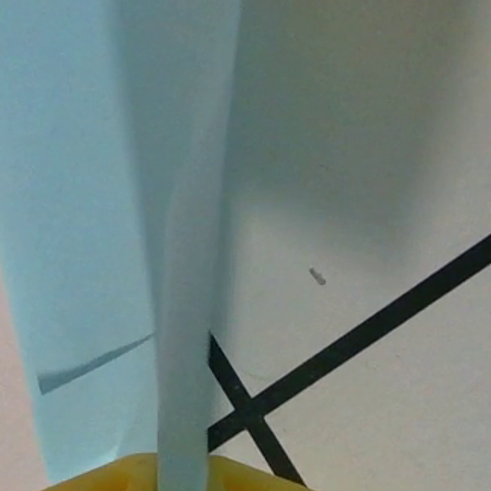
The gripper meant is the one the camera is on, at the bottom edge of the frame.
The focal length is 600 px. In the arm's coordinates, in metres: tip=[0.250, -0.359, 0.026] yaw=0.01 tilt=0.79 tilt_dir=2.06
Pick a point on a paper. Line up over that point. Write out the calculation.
Paper: pixel (93, 172)
Going straight down, the gripper lands at: (217, 471)
Gap right in the image ≈ -0.027 m
Gap up in the image ≈ 0.062 m
Image right, in the arm's axes = (cos(yaw), sin(yaw)) = (cos(0.01), sin(0.01)) = (1.000, 0.010)
Image up, in the arm's axes = (-sin(yaw), cos(yaw)) = (-0.010, 1.000)
Move = gap right × image right + gap up × image up = -0.027 × (1.000, 0.010) + 0.062 × (-0.010, 1.000) = (-0.028, 0.062) m
Target = tip + move = (0.250, -0.359) + (-0.028, 0.062) = (0.222, -0.297) m
Distance to move = √((-0.028)² + 0.062²) = 0.068 m
Lined up already (within 0.02 m)? 0.068 ≥ 0.02, so no
